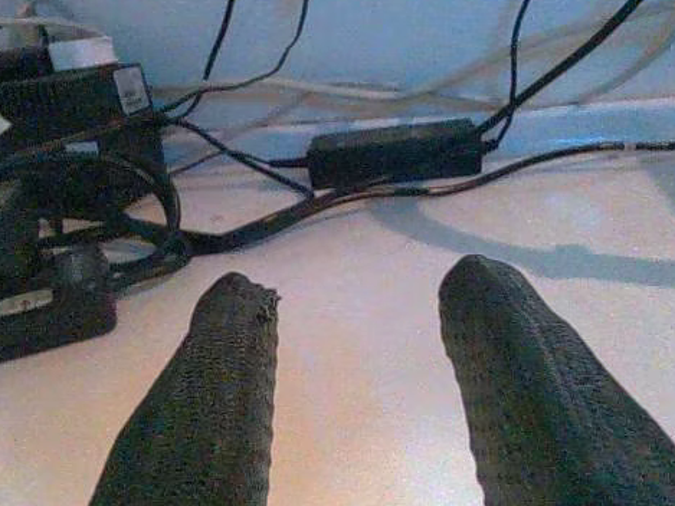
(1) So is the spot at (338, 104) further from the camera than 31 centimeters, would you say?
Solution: Yes
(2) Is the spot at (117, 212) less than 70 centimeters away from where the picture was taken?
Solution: Yes
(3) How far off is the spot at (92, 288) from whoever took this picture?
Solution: 29.5 centimeters
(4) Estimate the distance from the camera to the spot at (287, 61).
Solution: 48.1 centimeters
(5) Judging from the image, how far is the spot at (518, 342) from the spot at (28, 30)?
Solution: 56.2 centimeters
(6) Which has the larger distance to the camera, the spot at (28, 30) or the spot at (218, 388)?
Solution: The spot at (28, 30)
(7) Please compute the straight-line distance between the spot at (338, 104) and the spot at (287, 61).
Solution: 5.6 centimeters
